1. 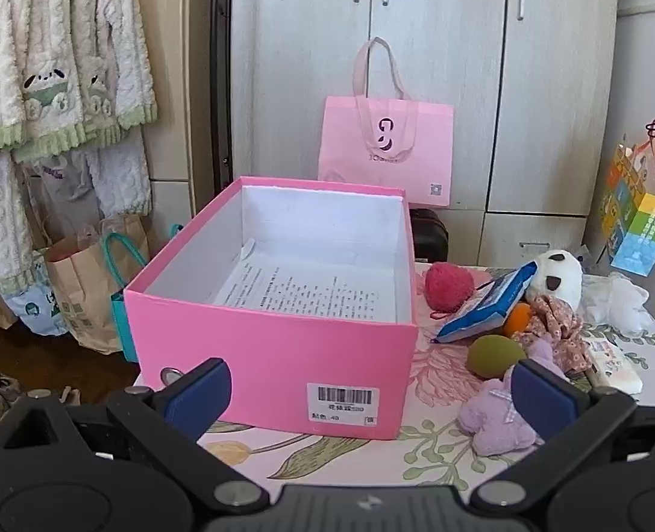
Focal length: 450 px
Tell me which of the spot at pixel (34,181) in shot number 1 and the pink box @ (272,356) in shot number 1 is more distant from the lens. the spot at pixel (34,181) in shot number 1
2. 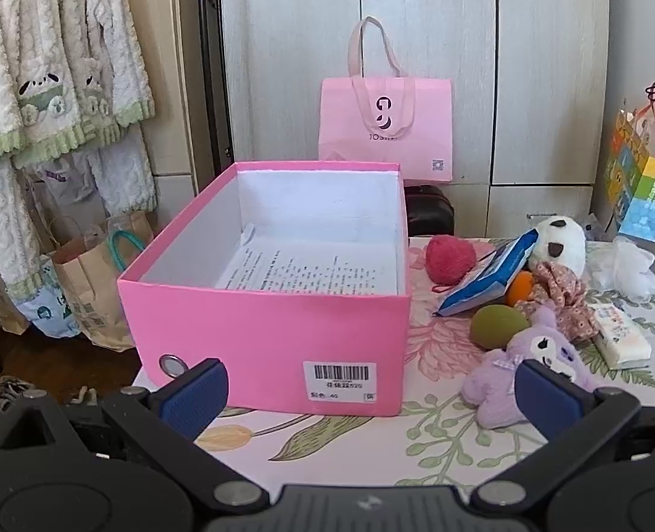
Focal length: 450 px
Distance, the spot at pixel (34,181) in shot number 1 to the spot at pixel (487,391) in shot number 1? 1577mm
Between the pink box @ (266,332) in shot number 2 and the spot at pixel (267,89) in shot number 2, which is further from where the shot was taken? the spot at pixel (267,89) in shot number 2
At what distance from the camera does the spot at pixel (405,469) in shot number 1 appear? 297mm
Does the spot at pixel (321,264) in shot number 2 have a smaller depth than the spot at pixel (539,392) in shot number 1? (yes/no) no
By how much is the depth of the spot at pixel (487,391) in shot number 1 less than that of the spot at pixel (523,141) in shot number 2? 788mm
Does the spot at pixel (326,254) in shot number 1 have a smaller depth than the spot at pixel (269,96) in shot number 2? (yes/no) yes
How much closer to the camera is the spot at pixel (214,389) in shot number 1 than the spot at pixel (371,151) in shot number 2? 883mm
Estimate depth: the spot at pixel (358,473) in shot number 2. 278mm
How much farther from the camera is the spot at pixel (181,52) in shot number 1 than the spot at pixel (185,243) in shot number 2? 727mm
